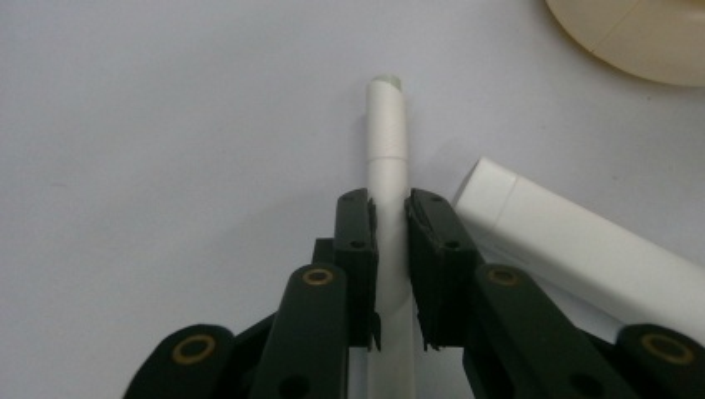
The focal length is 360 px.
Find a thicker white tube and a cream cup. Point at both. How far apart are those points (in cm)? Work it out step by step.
Thicker white tube: pixel (581, 250), depth ~ 9.5 cm
Cream cup: pixel (640, 42), depth ~ 11.1 cm
Difference in the image plane ~ 6.9 cm
Depth difference = 11.1 - 9.5 = 1.6 cm
Total distance = sqrt(difference in the image plane**2 + depth difference**2) = sqrt(6.9**2 + 1.6**2) = 7.1 cm
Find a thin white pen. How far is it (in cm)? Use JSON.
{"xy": [386, 157], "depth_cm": 9.9}
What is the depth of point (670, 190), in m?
0.121
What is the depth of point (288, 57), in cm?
13.6
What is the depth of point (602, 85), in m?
0.131
